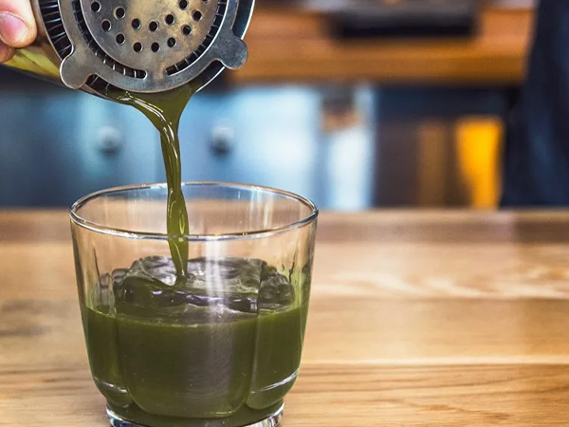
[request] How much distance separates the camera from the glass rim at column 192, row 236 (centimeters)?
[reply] Looks like 47.1 centimeters.
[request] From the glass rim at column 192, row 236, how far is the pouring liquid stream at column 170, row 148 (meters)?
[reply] They're about 0.067 meters apart.
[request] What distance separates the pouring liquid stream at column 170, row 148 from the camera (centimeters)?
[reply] It's roughly 52.9 centimeters from the lens.
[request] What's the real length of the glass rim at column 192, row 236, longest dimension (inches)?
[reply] 3.3 inches or so.
